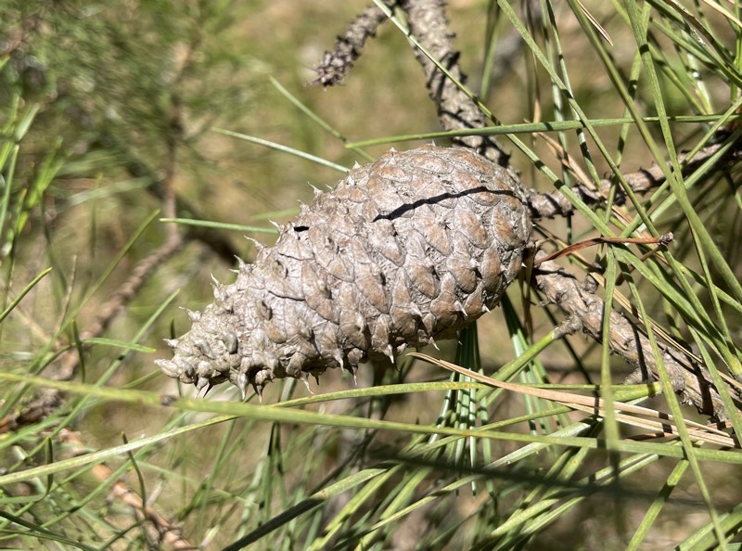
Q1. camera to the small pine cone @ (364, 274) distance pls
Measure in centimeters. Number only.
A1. 16.6

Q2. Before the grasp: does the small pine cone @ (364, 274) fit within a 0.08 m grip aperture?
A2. Yes

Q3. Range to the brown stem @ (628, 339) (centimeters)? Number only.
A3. 17.6

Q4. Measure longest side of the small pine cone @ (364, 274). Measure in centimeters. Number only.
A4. 7.9

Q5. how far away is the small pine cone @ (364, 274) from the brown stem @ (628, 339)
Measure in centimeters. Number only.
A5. 5.8

